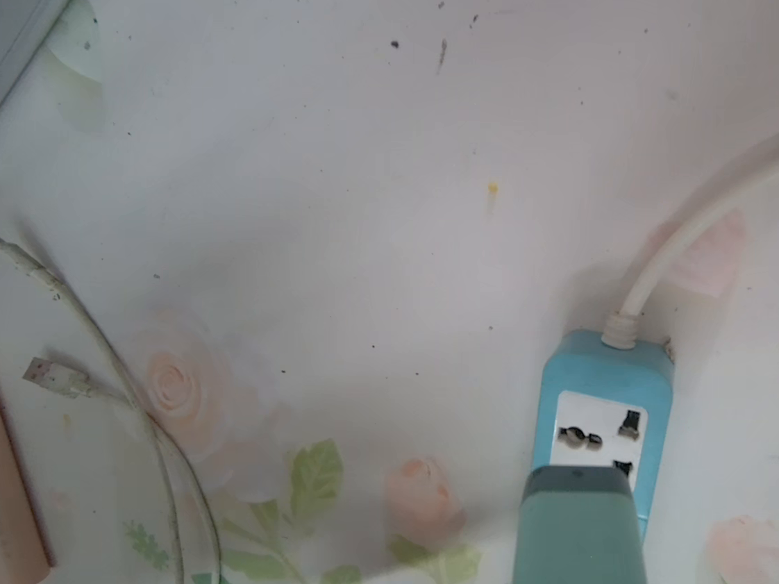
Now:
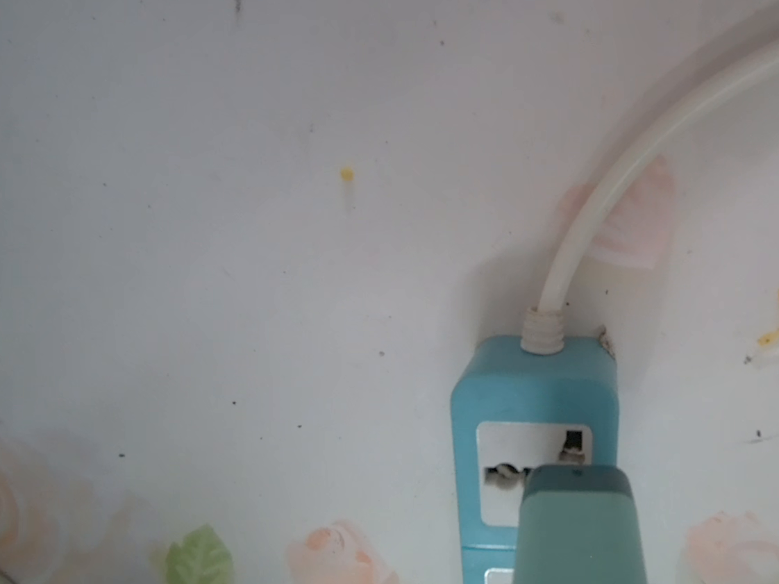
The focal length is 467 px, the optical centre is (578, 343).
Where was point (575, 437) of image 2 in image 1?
[633, 418]
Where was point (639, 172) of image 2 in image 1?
[717, 219]
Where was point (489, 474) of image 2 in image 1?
[561, 434]
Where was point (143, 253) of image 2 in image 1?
[335, 223]
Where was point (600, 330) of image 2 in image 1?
[665, 339]
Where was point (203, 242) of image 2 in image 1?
[378, 222]
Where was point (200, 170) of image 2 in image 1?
[389, 170]
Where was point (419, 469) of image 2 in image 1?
[501, 426]
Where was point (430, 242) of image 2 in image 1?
[544, 248]
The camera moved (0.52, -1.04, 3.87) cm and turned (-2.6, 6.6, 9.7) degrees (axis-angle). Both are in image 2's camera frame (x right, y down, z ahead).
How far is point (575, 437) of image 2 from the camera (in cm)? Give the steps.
Same point in image 1: (633, 418)
Lens distortion: small
Corrected for the turn = (633, 418) rotated by (2.6, -6.6, -9.7) degrees = (589, 390)
Parallax in y = 390 - 437 = -47 px
Pixels from centre = 390 - 343 = 47 px
Depth = (focal length × move down - pixels from centre × move ahead) / parallax = (467 × (-1.04) - 47 × 3.87) / (-47) = (-485.68 - 181.89) / (-47) = -667.57 / (-47) = 14.2 cm
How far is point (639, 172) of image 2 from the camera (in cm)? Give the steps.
Same point in image 1: (717, 219)
Lens distortion: small, but non-square pixels can throw off triangulation
Depth ≈ 14.0 cm
